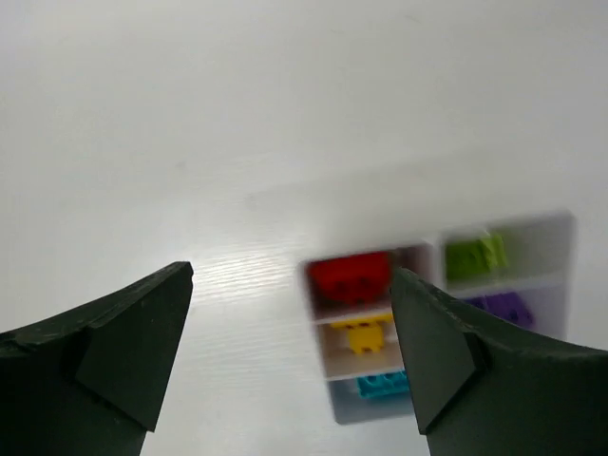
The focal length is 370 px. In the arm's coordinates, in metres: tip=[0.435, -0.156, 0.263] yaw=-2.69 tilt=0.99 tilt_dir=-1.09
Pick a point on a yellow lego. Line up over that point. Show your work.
Yellow lego: pixel (366, 334)
Where the gripper would land: (304, 272)
Offset right in the picture ~ 0.055 m
Offset up in the picture ~ -0.059 m
Picture right, in the arm's axes = (cos(yaw), sin(yaw)) = (cos(-2.69), sin(-2.69)) = (-0.900, -0.436)
Picture up, in the arm's axes = (-sin(yaw), cos(yaw)) = (0.436, -0.900)
Move = offset right * picture right + offset up * picture up = 0.055 * (-0.900, -0.436) + (-0.059) * (0.436, -0.900) = (-0.075, 0.029) m
New position = tip + move = (0.435, -0.156) + (-0.075, 0.029) = (0.360, -0.127) m
Length of the move = sqrt((-0.075)**2 + 0.029**2) = 0.080 m
Lined up already (within 0.02 m)? 0.080 >= 0.02, so no
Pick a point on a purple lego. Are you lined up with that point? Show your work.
Purple lego: pixel (505, 306)
Where the gripper would land: (304, 272)
Offset right in the picture ~ 0.180 m
Offset up in the picture ~ -0.030 m
Picture right, in the arm's axes = (cos(yaw), sin(yaw)) = (cos(-2.69), sin(-2.69)) = (-0.900, -0.436)
Picture up, in the arm's axes = (-sin(yaw), cos(yaw)) = (0.436, -0.900)
Move = offset right * picture right + offset up * picture up = 0.180 * (-0.900, -0.436) + (-0.030) * (0.436, -0.900) = (-0.175, -0.051) m
New position = tip + move = (0.435, -0.156) + (-0.175, -0.051) = (0.260, -0.207) m
Length of the move = sqrt((-0.175)**2 + (-0.051)**2) = 0.182 m
Lined up (within 0.02 m)? 0.182 >= 0.02, so no
